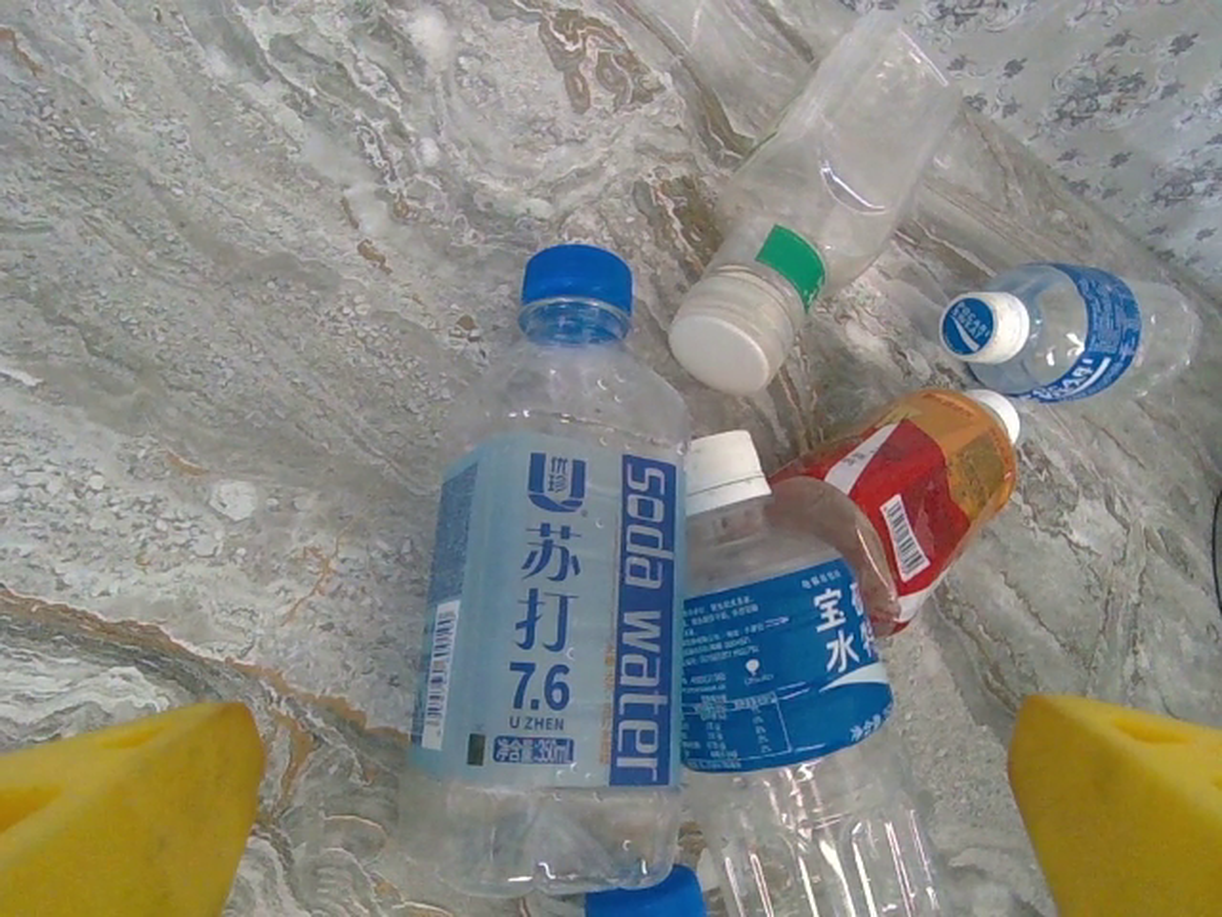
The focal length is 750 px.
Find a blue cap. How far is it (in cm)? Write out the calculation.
Pixel: (587, 272)
Edges: (525, 272), (630, 280)
Apparent span = √((630 − 525)² + (280 − 272)²) = 105 px
Actual span ≈ 3.0 cm
Distance from the camera = focal length × actual span ÷ apparent span = 750 × 3.0 ÷ 105 = 21.4 cm
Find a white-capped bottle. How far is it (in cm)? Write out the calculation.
Pixel: (1054, 333)
Edges: (1070, 266), (1070, 400)
Apparent span = 400 − 266 = 134 px
Actual span ≈ 6.0 cm
Distance from the camera = focal length × actual span ÷ apparent span = 750 × 6.0 ÷ 134 = 33.6 cm
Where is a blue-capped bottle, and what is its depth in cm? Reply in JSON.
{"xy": [545, 726], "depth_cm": 15.5}
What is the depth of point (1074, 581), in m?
0.372
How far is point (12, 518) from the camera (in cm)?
16.3
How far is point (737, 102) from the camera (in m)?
0.330
